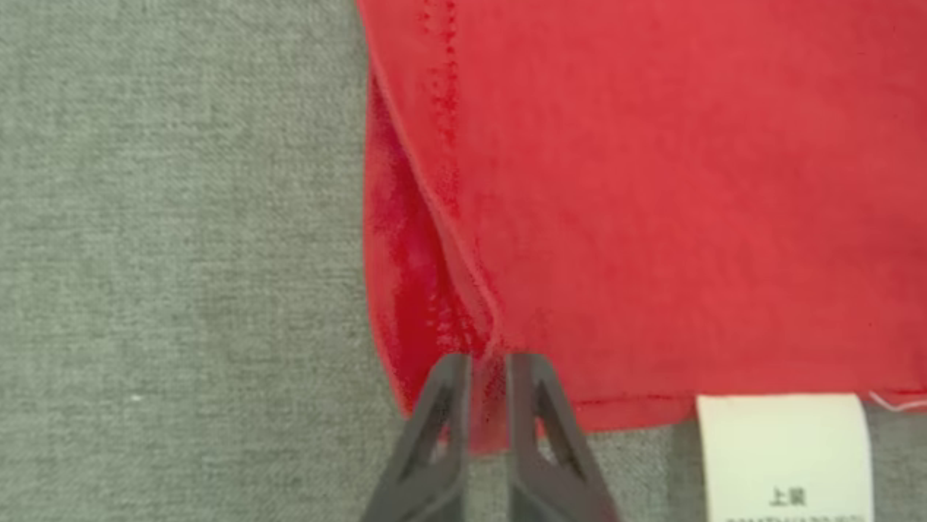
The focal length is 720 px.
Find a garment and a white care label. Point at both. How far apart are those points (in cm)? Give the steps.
Garment: pixel (895, 87), depth ~ 12.2 cm
White care label: pixel (784, 440), depth ~ 10.8 cm
Gap in the image plane ~ 6.4 cm
Depth gap = 12.2 - 10.8 = 1.4 cm
Straight-line distance = sqrt(gap in the image plane**2 + depth gap**2) = sqrt(6.4**2 + 1.4**2) = 6.6 cm
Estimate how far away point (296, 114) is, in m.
0.117
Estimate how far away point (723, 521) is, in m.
0.105
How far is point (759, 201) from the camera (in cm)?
11.9
